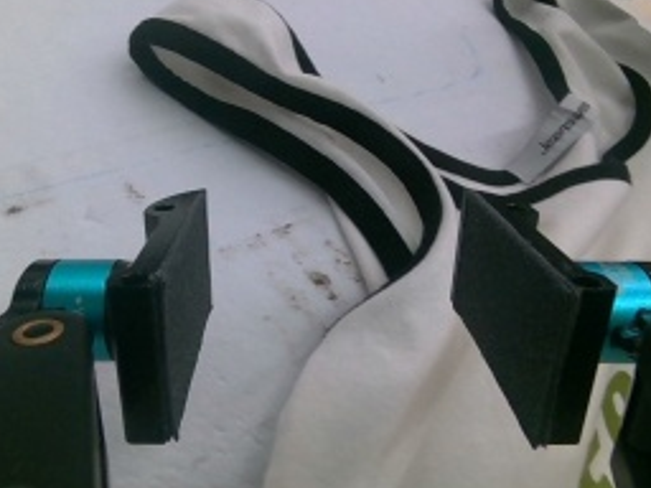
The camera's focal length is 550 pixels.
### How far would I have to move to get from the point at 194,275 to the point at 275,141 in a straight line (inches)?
3.8 inches

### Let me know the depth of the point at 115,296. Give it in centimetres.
7.4 centimetres

